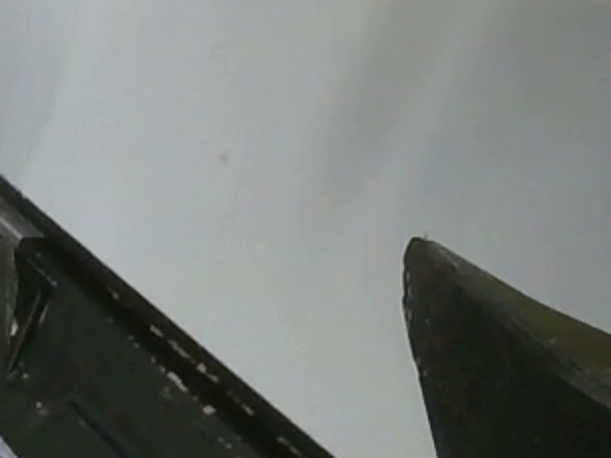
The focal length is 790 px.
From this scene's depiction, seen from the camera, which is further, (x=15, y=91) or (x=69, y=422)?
(x=15, y=91)

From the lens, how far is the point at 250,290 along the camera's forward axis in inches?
15.79

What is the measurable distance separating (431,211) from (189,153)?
140 millimetres

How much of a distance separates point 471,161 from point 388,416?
11.9 cm

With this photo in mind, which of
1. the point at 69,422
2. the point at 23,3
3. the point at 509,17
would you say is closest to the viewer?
the point at 509,17

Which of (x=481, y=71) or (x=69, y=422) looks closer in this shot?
(x=481, y=71)

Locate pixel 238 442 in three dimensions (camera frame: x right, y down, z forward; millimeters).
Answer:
(-35, 107, 402)

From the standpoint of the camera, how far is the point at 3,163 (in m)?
0.503

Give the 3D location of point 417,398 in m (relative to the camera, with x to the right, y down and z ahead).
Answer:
(0.047, 0.073, 0.356)

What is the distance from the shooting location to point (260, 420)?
400mm

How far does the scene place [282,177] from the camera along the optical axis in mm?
392

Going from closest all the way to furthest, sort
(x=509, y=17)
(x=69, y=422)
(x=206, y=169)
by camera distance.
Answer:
(x=509, y=17) → (x=206, y=169) → (x=69, y=422)

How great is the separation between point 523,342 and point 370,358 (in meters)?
0.273

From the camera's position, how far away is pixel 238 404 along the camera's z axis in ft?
1.335

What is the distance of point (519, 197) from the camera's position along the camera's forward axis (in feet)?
1.094

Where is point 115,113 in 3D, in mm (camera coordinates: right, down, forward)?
(-112, -68, 451)

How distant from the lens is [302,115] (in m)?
0.386

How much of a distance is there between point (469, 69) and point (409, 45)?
0.031m

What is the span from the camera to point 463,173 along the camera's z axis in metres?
0.345

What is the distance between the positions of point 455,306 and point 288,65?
0.937 ft

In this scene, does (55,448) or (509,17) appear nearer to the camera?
(509,17)

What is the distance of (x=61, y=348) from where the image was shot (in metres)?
0.469

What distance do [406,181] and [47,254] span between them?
24.0 cm
